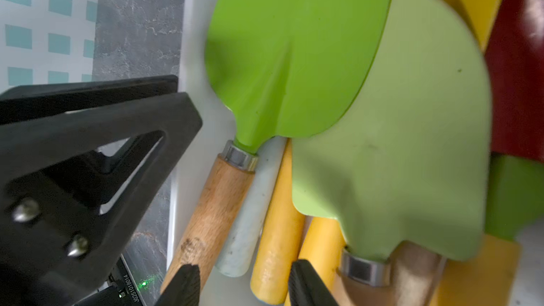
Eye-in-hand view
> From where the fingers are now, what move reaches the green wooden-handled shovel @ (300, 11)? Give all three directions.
right: 2.4 cm, then up: 9.0 cm, then forward: 5.9 cm
